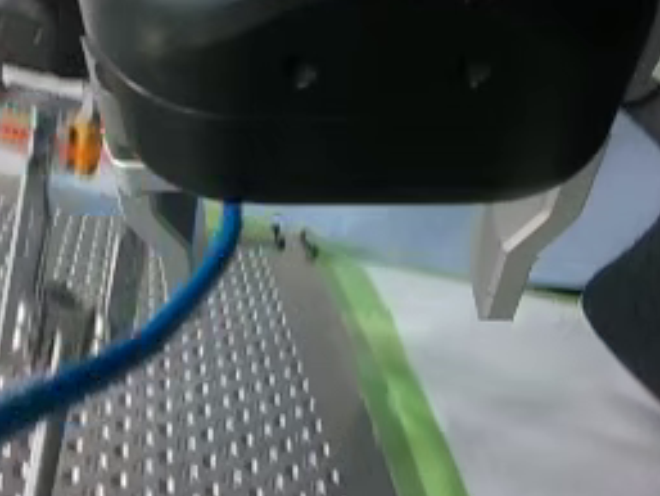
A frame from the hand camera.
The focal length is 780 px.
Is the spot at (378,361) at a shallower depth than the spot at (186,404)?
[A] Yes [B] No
B
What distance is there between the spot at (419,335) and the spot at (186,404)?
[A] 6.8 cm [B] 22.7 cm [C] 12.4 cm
B
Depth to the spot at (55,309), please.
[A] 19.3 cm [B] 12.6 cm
A
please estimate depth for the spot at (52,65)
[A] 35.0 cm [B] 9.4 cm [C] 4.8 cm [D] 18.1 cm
A
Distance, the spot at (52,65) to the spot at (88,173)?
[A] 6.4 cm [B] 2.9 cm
A
